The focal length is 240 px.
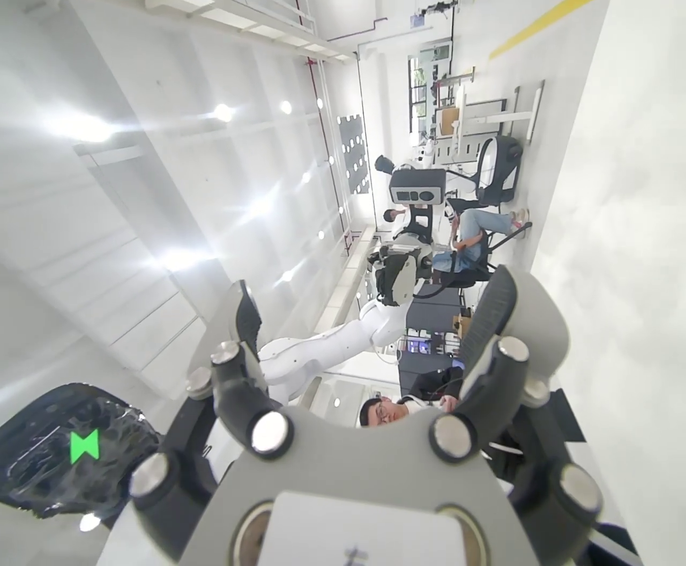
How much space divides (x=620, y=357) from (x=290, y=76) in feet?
21.550

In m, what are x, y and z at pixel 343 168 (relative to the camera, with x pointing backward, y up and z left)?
(-6.569, 2.645, 0.560)

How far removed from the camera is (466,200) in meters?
2.778

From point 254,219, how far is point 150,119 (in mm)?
1828

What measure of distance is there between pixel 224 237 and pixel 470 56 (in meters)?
5.412

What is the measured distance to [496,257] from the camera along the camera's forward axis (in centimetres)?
311.5

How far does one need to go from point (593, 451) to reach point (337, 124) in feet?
23.567

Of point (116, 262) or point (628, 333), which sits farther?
point (116, 262)

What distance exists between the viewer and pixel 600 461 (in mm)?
283

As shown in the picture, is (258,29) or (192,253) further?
(258,29)

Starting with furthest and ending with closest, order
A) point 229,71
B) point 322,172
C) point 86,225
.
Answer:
1. point 322,172
2. point 229,71
3. point 86,225

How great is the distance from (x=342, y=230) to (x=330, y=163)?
1.838 metres

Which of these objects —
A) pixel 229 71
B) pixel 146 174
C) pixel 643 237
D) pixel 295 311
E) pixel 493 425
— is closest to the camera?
pixel 493 425

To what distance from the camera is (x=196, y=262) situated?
141.45 inches

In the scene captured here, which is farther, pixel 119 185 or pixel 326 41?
pixel 326 41

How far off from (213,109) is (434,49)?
4.662m

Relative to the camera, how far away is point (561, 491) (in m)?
0.056

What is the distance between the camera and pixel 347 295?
20.493 feet

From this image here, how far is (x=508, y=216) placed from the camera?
2.354 metres

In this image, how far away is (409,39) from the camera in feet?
17.018

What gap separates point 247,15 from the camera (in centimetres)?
389.1

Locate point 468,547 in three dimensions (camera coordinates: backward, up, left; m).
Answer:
(-0.043, -0.051, -0.019)

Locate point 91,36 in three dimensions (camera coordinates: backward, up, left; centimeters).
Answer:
(-255.0, 248.2, 296.6)
